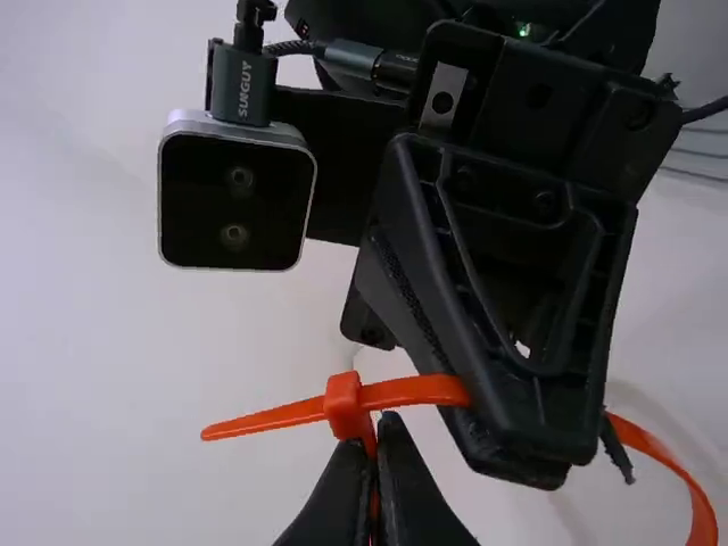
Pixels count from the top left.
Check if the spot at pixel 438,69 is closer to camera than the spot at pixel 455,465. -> Yes
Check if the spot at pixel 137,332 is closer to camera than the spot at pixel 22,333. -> No
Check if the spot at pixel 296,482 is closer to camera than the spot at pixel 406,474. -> No
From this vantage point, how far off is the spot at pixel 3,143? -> 26.6in
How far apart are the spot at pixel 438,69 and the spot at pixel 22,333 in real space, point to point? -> 21.5in
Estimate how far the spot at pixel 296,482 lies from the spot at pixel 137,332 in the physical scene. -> 12.0in
